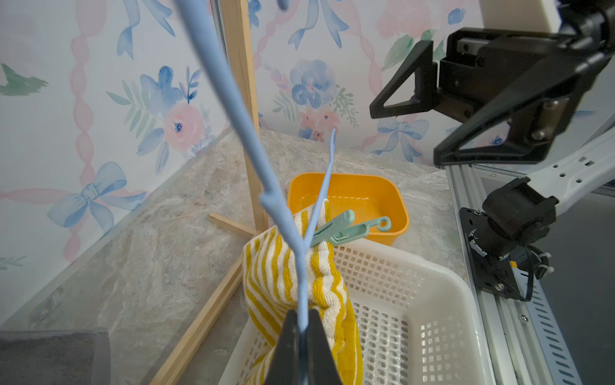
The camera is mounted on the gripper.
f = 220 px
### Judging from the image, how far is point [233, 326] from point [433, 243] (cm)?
About 43.1 cm apart.

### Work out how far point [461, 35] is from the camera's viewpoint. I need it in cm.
It's roughly 19.9 cm from the lens.

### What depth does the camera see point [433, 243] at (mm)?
That's 475 mm.

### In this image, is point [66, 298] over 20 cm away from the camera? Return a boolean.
True

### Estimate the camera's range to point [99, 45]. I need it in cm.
39.7 cm from the camera.

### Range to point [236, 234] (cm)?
Close to 46.9 cm.

